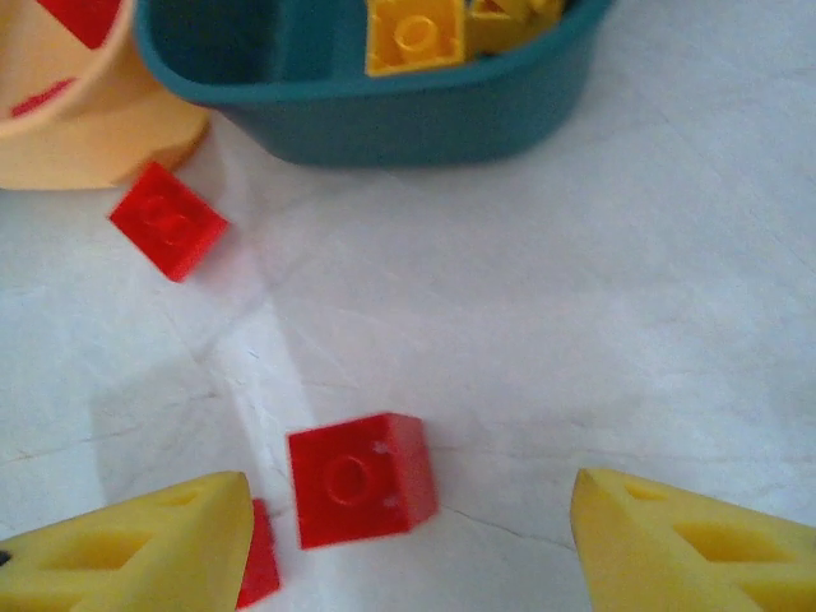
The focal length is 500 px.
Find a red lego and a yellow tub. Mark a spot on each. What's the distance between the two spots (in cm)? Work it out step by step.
Red lego: at (364, 477), depth ≈ 14.0 cm
Yellow tub: at (115, 121), depth ≈ 19.1 cm
Gap in the image plane ≈ 15.5 cm
Depth gap = 19.1 − 14.0 = 5.1 cm
Straight-line distance = √(gap in the image plane² + depth gap²) = √(15.5² + 5.1²) = 16.3 cm
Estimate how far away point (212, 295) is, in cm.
21.4
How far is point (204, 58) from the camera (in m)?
0.192
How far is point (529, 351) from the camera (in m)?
0.172
